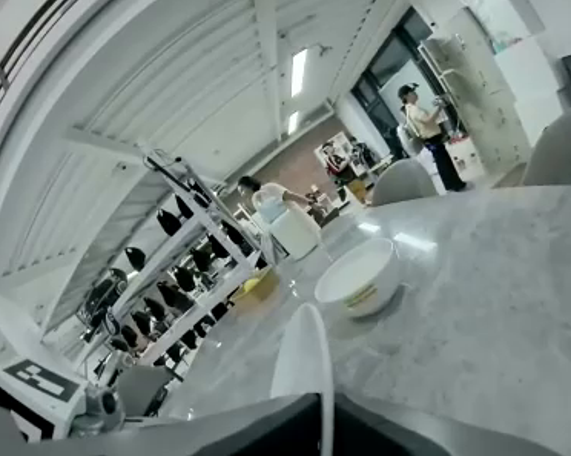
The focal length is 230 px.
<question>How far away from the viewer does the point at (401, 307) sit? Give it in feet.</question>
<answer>The depth is 0.6 feet.</answer>
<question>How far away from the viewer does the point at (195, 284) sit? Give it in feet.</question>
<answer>The depth is 6.6 feet.</answer>
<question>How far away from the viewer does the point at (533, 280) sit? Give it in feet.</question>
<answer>The depth is 0.4 feet.</answer>
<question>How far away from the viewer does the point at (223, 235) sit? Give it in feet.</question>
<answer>The depth is 4.4 feet.</answer>
